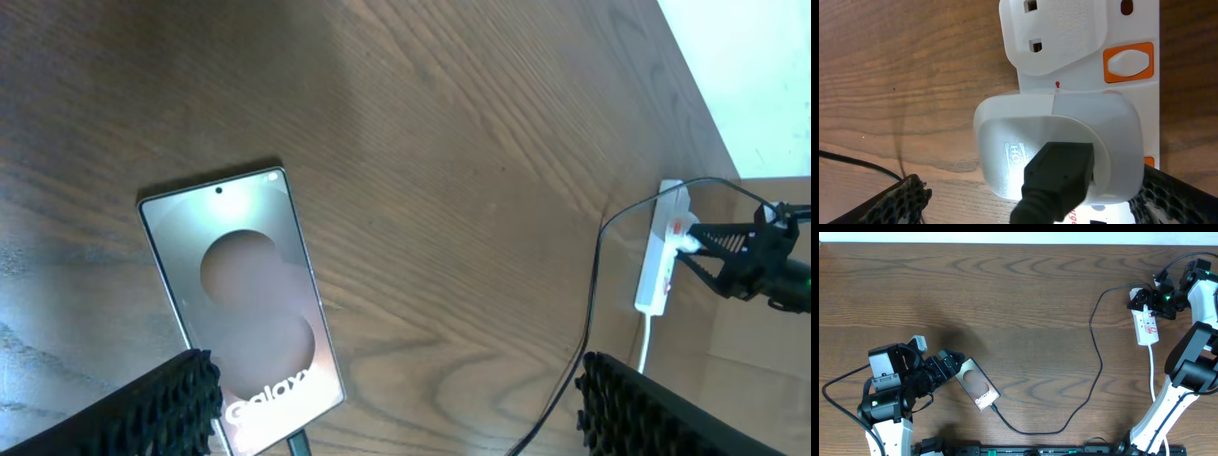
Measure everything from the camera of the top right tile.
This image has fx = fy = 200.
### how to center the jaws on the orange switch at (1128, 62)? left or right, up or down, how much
right by 49 millimeters and up by 54 millimeters

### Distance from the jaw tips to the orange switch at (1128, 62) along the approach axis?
around 16 millimeters

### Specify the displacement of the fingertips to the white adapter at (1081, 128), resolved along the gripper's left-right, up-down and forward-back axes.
right by 22 millimeters, up by 37 millimeters and back by 12 millimeters

